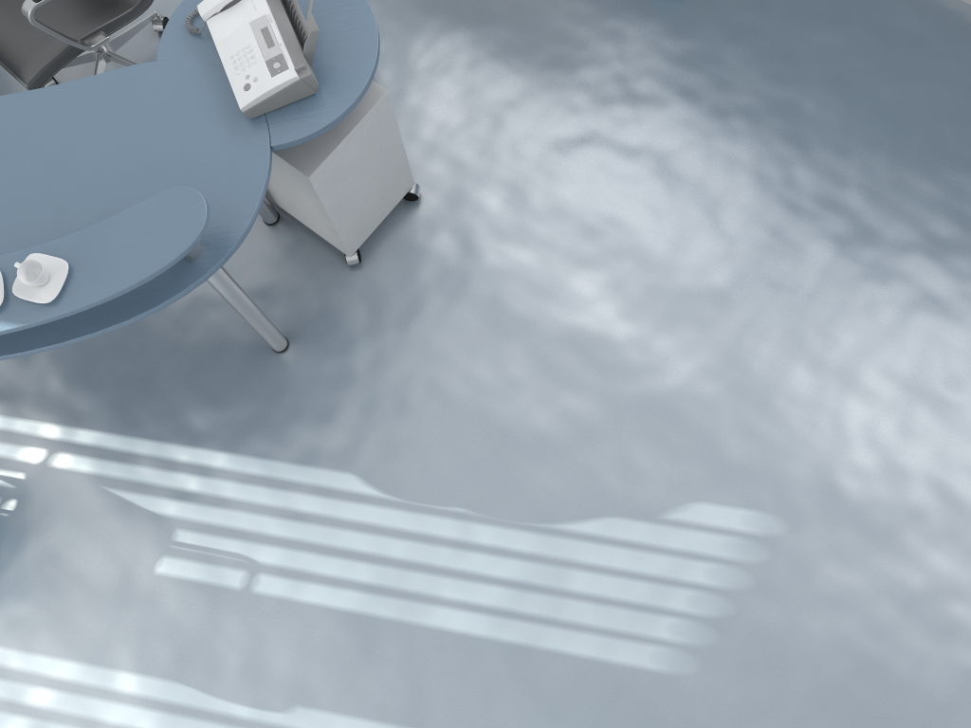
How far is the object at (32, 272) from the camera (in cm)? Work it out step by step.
Endpoints: (17, 274), (49, 275)
Real size ≈ 7.4 cm
Size in pixels = sqrt((49 - 17)^2 + (275 - 274)^2) = 32 px
Focal length ≈ 840 px
Distance = focal length * real size / size in pixels = 840 * 7.4 / 32 = 194.2 cm
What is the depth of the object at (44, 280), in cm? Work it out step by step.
Endpoints: (14, 265), (68, 265)
Real size ≈ 12.9 cm
Size in pixels = 68 - 14 = 54 px
Distance = focal length * real size / size in pixels = 840 * 12.9 / 54 = 200.7 cm
